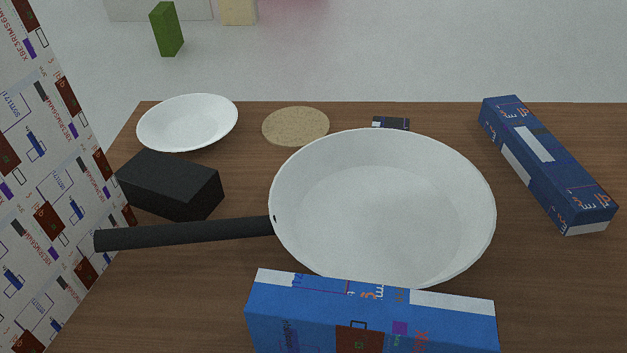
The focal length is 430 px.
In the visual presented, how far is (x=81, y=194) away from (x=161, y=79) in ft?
6.971

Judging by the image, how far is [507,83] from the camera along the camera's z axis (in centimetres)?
217.0

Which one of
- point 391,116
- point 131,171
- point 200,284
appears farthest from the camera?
point 391,116

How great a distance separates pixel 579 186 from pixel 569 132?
16.5 centimetres

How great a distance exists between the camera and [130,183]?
49.2 centimetres

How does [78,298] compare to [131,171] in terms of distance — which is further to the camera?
[131,171]

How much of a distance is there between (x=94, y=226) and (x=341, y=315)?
0.276 m

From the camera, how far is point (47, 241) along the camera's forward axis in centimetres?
38.0

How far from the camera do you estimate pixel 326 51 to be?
251.8 cm

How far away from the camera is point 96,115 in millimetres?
2136

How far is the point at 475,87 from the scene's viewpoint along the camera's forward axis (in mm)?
2161

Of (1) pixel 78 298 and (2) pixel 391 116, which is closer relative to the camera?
(1) pixel 78 298

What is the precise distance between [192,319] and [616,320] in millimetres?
396

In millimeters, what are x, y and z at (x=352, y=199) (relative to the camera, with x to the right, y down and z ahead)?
(47, 28, 513)

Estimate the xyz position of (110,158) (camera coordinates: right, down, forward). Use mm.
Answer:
(-284, -25, 599)

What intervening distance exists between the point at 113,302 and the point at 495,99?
21.04 inches

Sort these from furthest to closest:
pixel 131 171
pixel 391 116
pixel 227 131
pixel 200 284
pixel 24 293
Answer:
pixel 391 116, pixel 227 131, pixel 131 171, pixel 200 284, pixel 24 293

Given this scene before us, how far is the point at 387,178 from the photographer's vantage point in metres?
0.538

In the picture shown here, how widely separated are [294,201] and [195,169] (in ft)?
0.399

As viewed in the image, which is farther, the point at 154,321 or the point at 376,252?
the point at 376,252

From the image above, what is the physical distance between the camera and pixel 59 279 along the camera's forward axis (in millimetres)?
399

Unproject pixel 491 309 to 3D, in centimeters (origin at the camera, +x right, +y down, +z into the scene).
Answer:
(12.9, 9.6, 30.9)

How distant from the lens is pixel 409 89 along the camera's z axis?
2175 millimetres
